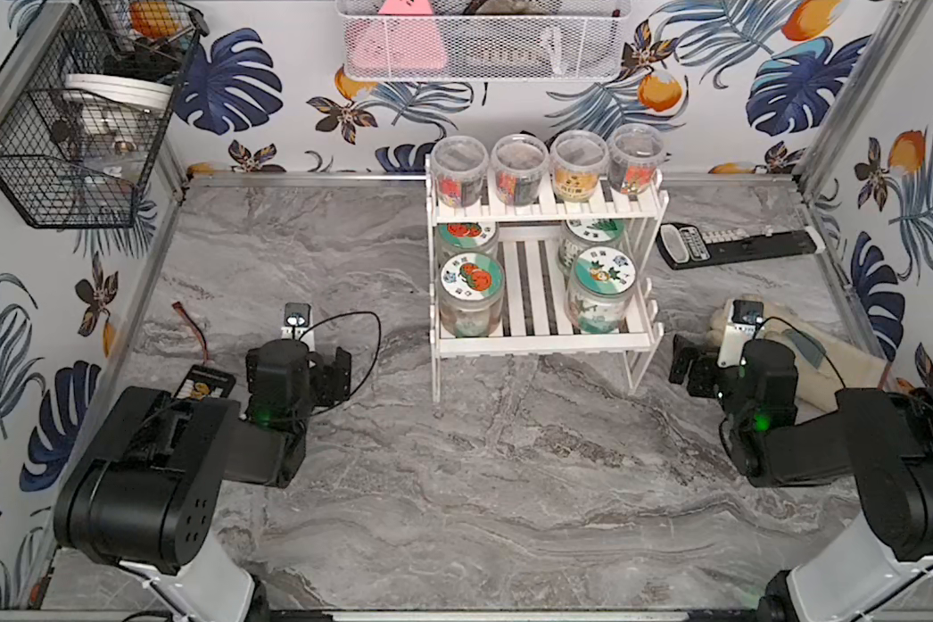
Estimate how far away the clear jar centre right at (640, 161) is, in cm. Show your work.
Opposite edges: (640, 122), (640, 200)
True size: about 9.5 cm
Apparent size = 200 - 122 = 78 px
Focal length: about 670 px
Distance from the camera = focal length * true size / apparent size = 670 * 9.5 / 78 = 81.6 cm
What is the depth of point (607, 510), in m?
0.867
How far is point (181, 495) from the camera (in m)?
0.475
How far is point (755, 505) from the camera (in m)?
0.868
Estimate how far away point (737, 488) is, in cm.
88.3
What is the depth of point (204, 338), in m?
1.024
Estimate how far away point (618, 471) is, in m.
0.901
